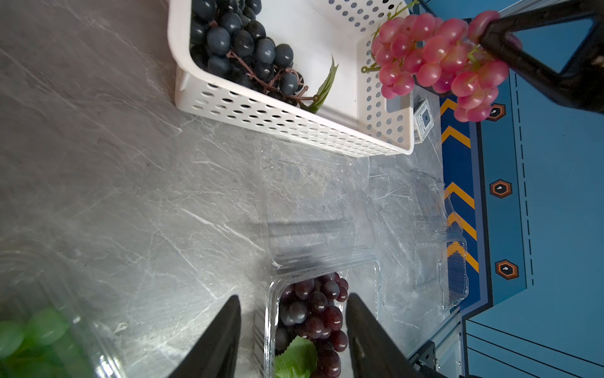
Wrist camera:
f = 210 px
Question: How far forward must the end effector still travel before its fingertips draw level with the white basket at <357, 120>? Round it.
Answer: 30 centimeters

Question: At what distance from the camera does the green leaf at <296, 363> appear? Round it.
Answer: 19 centimeters

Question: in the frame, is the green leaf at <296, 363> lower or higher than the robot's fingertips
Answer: lower

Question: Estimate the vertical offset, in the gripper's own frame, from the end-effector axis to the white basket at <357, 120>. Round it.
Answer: 2 centimeters up

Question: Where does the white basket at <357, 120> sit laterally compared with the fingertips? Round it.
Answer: 10 centimeters to the right

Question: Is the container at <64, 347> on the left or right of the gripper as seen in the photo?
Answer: left

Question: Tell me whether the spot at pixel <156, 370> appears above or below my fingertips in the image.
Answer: below

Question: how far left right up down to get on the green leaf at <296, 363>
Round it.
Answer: 0 centimeters to the right, 13 centimeters down

